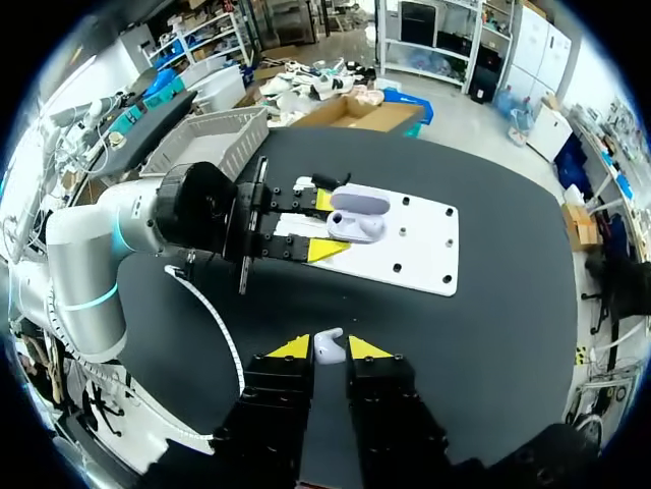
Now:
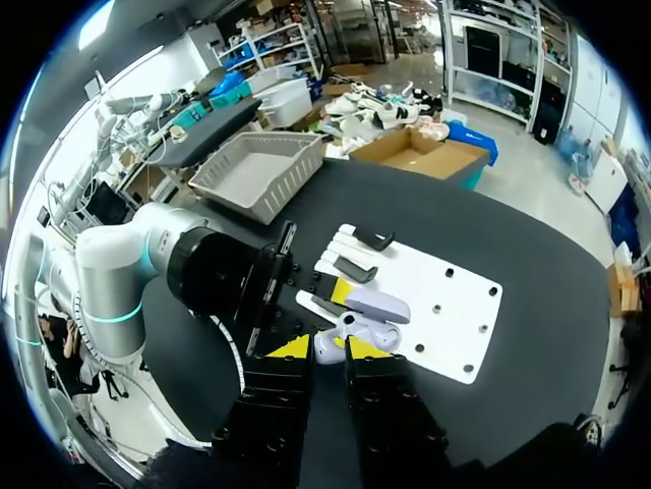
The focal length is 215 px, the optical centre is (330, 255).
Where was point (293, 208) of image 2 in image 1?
[247, 174]
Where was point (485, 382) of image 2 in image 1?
[463, 294]
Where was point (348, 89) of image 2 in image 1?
[281, 70]
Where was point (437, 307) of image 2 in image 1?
[403, 229]
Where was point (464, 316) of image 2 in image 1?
[429, 235]
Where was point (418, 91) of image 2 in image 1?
[351, 63]
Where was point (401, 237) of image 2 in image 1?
[356, 178]
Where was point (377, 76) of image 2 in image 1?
[308, 56]
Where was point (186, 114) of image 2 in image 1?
[123, 119]
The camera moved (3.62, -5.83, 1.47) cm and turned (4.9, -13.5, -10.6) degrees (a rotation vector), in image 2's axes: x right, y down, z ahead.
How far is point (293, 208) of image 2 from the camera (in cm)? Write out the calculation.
Same point in image 1: (247, 174)
Lens distortion: too large to triangulate
Depth ≈ 44.5 cm
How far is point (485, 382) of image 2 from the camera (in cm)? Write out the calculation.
Same point in image 1: (463, 294)
Lens distortion: too large to triangulate
Depth ≈ 20.4 cm
